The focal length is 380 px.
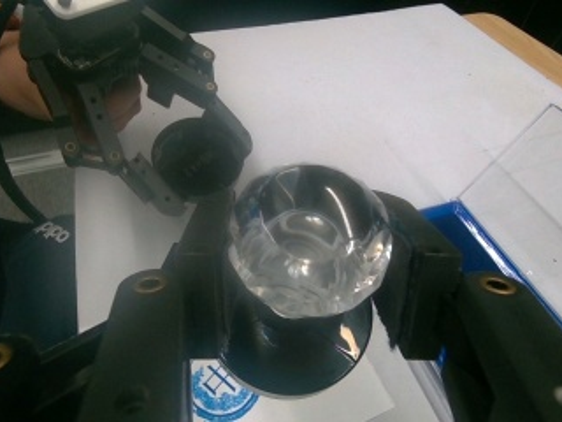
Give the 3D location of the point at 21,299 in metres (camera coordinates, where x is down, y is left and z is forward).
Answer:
(0.060, 0.174, 0.249)

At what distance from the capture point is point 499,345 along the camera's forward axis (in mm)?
57

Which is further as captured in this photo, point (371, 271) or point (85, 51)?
point (85, 51)

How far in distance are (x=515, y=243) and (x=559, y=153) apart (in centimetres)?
7.3

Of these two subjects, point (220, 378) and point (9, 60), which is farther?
point (9, 60)

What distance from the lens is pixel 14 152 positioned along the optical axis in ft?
3.85

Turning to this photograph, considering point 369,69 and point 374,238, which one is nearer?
point 374,238

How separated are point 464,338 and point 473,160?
0.30 meters

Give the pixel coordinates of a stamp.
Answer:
(308, 238)

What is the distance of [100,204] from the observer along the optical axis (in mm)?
279

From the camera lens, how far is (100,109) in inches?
8.17

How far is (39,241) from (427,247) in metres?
0.29

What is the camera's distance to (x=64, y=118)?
198 mm

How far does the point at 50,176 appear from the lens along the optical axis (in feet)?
3.66

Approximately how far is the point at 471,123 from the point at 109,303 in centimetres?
34.8

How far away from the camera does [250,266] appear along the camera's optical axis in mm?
81

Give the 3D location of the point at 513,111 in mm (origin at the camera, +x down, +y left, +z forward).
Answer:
(-99, -232, 386)

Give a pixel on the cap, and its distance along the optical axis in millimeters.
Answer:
(199, 159), 221 millimeters

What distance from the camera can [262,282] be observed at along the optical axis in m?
0.08
